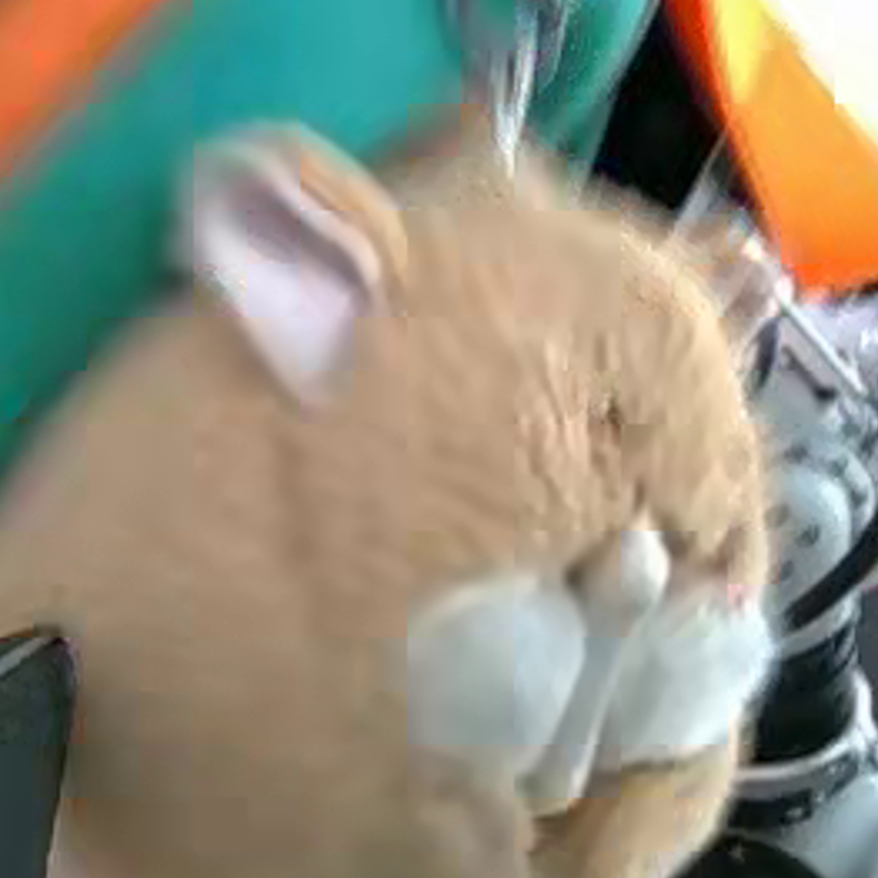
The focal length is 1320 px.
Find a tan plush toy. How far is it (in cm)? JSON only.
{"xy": [388, 535], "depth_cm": 9.8}
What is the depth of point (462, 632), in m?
0.10
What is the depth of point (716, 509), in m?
0.11
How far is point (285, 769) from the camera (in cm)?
10.1
